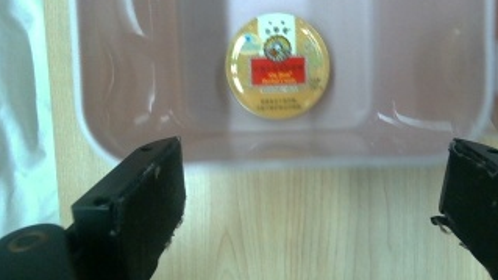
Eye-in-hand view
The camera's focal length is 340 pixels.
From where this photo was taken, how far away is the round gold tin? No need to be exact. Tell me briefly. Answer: Depth: 24 cm.
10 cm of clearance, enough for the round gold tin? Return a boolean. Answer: True
